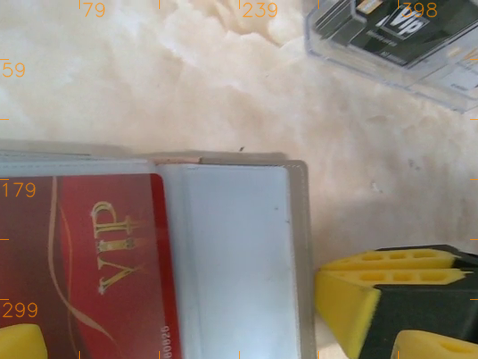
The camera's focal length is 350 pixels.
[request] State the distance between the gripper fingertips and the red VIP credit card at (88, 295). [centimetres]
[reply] 4.6 centimetres
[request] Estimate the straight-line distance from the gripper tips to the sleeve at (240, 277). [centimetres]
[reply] 5.5 centimetres
